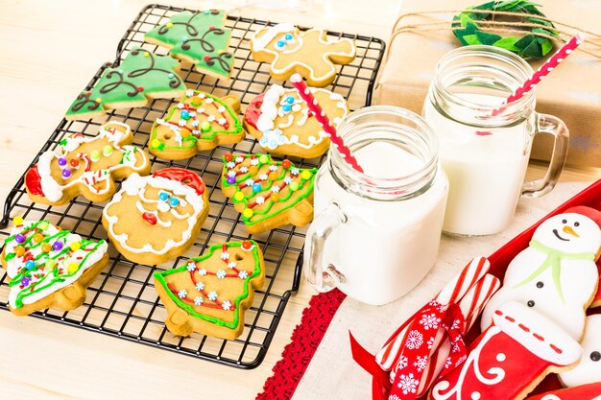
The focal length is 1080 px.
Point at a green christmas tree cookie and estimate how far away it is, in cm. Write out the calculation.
Location: (130, 85)
Endpoints: (65, 115), (179, 65)
Size in pixels = sqrt((179 - 65)^2 + (115 - 65)^2) = 124 px
Actual size ≈ 9.9 cm
Depth = focal length * actual size / size in pixels = 1080 * 9.9 / 124 = 86.2 cm
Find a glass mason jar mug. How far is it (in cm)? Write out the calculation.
Location: (376, 207)
Endpoints: (357, 299), (401, 109)
Size in pixels = sqrt((401 - 357)^2 + (299 - 109)^2) = 195 px
Actual size ≈ 12.5 cm
Depth = focal length * actual size / size in pixels = 1080 * 12.5 / 195 = 69.2 cm
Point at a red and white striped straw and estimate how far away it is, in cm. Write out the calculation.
Location: (324, 121)
Endpoints: (293, 75), (360, 172)
Size in pixels = sqrt((360 - 293)^2 + (172 - 75)^2) = 118 px
Actual size ≈ 7.0 cm
Depth = focal length * actual size / size in pixels = 1080 * 7.0 / 118 = 64.1 cm
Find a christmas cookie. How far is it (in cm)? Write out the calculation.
Location: (85, 166)
Endpoints: (27, 189), (136, 147)
Size in pixels = sqrt((136 - 27)^2 + (189 - 147)^2) = 117 px
Actual size ≈ 8.8 cm
Depth = focal length * actual size / size in pixels = 1080 * 8.8 / 117 = 81.2 cm
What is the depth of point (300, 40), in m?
0.890
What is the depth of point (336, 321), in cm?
72.5
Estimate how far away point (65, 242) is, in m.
0.760
